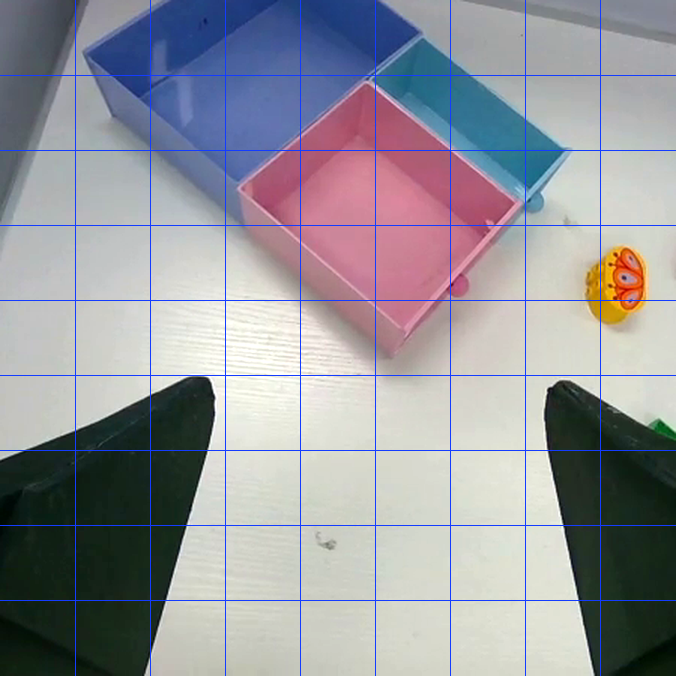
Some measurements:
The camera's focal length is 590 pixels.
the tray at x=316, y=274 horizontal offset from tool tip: 2 inches to the left
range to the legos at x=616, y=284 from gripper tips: 16 inches
